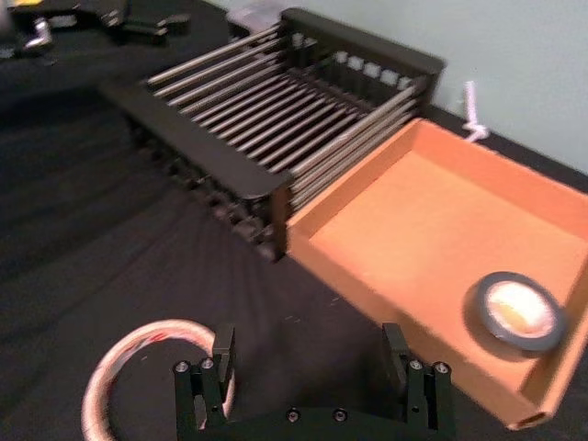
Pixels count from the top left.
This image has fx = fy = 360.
The spot at pixel (355,393) lies at roughly 24 cm from the camera.
The spot at pixel (365,303) lies at roughly 27 cm from the camera.
The spot at pixel (130,99) lies at roughly 31 cm from the camera.
The spot at pixel (65,27) lies at roughly 33 cm from the camera.
